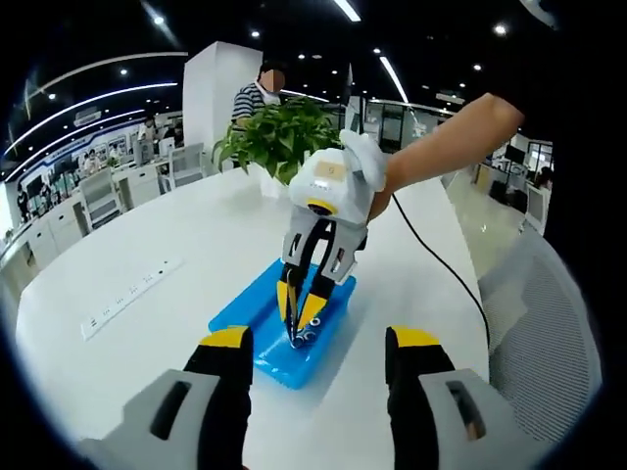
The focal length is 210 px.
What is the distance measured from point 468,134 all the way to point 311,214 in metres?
0.224

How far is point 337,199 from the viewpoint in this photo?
0.152 m

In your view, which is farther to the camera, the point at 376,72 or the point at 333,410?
the point at 376,72

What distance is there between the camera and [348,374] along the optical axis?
0.657 ft

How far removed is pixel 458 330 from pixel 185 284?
0.465 m

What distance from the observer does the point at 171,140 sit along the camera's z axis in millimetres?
2456

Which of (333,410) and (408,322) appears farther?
(408,322)

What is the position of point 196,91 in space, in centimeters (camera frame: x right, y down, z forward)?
(-192.5, -229.0, 225.7)

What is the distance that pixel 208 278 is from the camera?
0.334 metres

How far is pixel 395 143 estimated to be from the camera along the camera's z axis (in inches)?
213.55

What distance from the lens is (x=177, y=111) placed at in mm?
3801

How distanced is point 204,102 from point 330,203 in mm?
3405

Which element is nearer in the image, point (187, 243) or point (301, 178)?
point (301, 178)

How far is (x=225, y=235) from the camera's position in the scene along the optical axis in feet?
1.530

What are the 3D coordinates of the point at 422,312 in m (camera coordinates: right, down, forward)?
(0.164, 0.121, 0.277)

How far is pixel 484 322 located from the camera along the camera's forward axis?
239mm

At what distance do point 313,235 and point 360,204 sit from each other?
77 mm

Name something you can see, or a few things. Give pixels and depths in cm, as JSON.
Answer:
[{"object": "container", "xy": [249, 309], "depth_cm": 25.5}, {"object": "person", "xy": [260, 94], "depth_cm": 120.2}]
